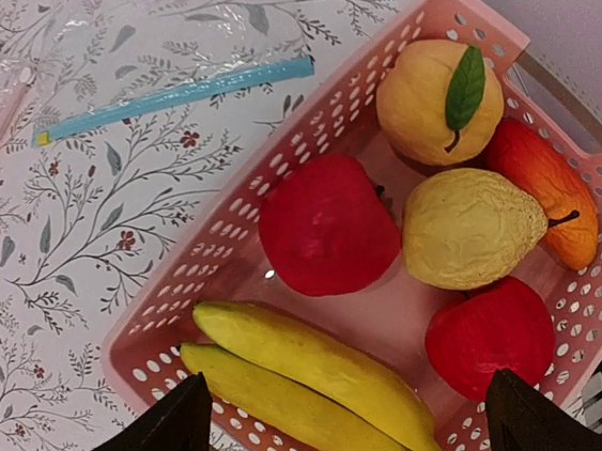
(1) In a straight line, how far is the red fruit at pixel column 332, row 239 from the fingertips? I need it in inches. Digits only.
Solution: 3.5
